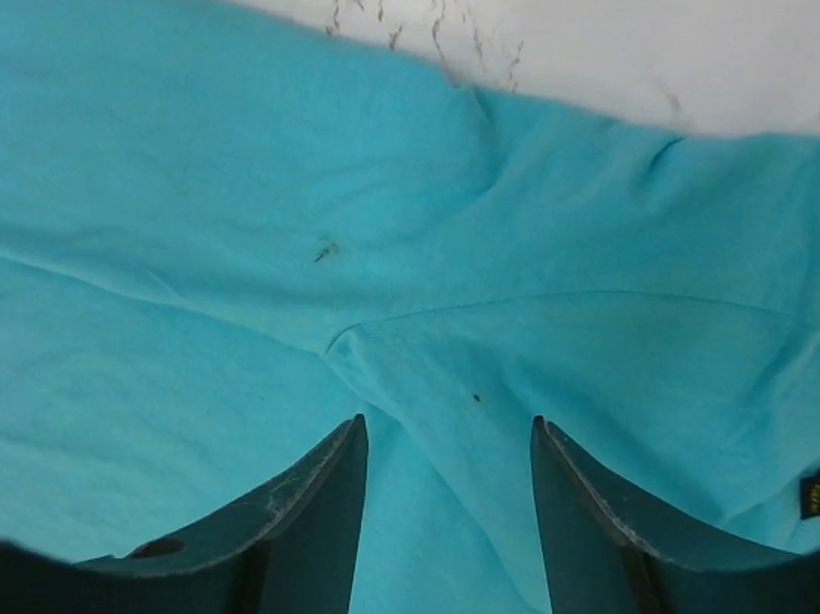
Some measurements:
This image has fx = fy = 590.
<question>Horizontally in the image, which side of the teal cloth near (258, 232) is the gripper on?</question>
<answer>Right</answer>
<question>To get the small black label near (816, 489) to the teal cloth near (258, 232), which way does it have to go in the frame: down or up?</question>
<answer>Up</answer>
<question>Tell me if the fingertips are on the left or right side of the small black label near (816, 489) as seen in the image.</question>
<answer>Left</answer>
